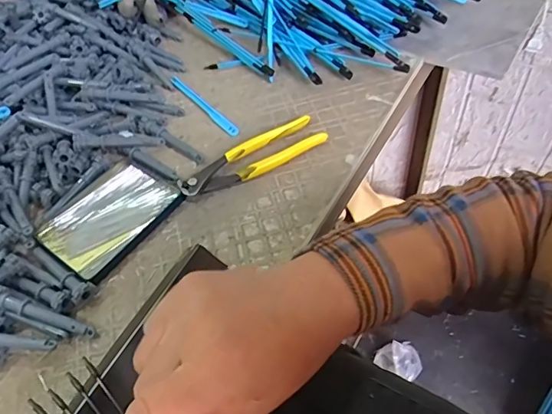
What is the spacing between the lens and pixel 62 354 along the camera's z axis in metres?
0.41

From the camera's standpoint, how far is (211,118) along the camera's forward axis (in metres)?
0.57

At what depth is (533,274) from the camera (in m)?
0.30

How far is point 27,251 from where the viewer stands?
46.8 centimetres

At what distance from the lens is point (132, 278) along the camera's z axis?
446 millimetres

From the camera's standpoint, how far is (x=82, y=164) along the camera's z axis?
519 millimetres

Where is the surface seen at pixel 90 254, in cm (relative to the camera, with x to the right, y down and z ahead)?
(-18.4, 4.7, 47.0)

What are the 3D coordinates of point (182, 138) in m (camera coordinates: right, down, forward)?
(-0.111, -0.081, 0.562)

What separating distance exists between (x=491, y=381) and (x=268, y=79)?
0.86 meters

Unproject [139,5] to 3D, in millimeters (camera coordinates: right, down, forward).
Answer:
(-194, -286, 675)

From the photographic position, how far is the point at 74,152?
1.690ft

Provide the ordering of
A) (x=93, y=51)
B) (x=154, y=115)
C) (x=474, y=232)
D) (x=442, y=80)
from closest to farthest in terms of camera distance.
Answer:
1. (x=474, y=232)
2. (x=154, y=115)
3. (x=93, y=51)
4. (x=442, y=80)

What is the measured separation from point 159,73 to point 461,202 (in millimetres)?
455

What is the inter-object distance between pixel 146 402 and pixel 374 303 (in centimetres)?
12.5

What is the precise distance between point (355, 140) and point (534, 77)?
37.9cm

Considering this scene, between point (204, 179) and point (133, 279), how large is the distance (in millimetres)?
125

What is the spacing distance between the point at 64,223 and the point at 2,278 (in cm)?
8.4

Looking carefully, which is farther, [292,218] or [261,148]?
[261,148]

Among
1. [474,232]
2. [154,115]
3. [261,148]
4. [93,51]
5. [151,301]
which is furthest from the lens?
[93,51]

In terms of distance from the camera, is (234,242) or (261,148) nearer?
(234,242)

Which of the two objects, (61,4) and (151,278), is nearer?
(151,278)

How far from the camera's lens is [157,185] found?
0.51 meters

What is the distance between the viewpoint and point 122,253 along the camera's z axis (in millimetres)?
466
